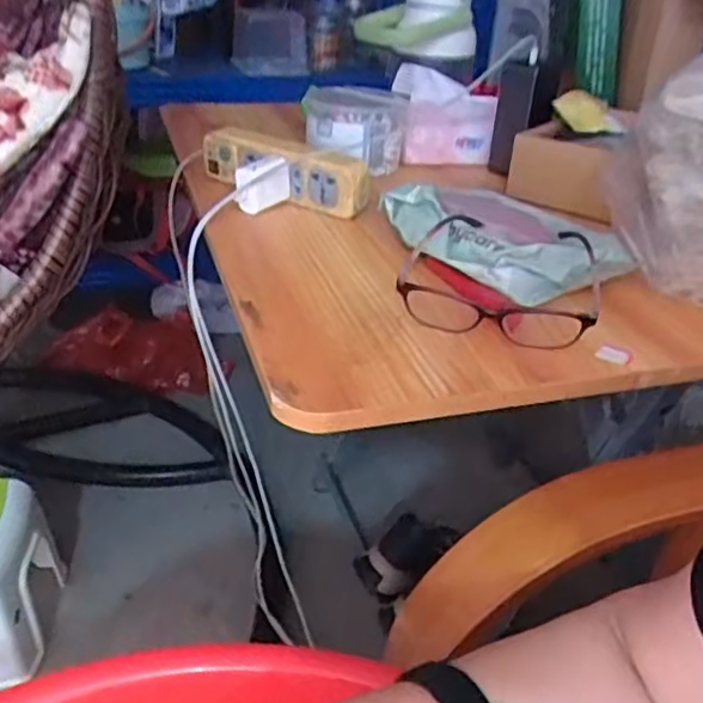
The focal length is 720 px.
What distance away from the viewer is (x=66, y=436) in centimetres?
145.3

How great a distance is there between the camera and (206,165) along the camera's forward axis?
0.80 m

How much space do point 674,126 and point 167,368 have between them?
1.27 meters

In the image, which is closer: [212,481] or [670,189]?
[670,189]

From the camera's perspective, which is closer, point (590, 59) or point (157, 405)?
point (590, 59)

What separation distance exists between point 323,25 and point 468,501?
118.0 centimetres

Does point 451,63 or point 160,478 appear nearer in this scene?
point 451,63

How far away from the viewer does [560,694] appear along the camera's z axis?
1.115ft

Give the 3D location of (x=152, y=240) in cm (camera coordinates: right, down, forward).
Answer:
(-49.6, -27.5, 179.3)

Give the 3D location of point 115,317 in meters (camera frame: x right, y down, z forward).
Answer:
(-0.548, -0.079, 1.672)

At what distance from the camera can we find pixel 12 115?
0.61 meters

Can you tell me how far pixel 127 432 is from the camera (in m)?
1.49

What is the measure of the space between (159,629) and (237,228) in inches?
27.45

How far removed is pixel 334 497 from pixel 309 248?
30.03 inches

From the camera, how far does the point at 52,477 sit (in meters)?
1.28

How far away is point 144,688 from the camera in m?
0.41

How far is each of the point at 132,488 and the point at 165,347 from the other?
0.42 metres

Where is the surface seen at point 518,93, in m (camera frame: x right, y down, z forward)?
(0.214, -0.331, 0.925)

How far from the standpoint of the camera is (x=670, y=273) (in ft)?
1.96

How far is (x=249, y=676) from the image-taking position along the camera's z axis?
1.364 ft

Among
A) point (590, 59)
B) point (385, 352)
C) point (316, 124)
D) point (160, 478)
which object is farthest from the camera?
point (160, 478)

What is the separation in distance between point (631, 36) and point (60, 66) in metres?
0.65

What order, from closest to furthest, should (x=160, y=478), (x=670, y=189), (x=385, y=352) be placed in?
1. (x=385, y=352)
2. (x=670, y=189)
3. (x=160, y=478)
